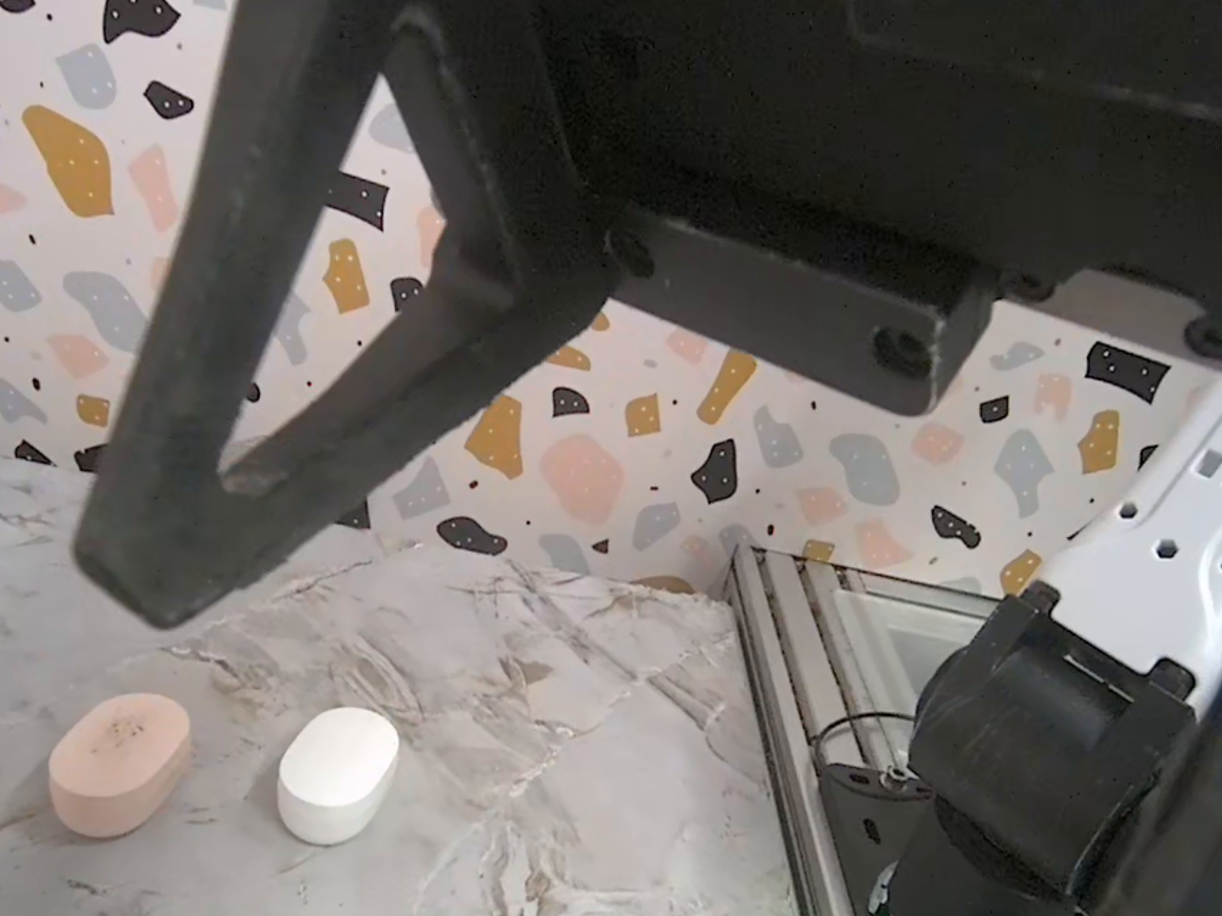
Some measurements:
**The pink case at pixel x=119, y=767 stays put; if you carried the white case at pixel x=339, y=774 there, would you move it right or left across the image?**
left

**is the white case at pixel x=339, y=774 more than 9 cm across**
no

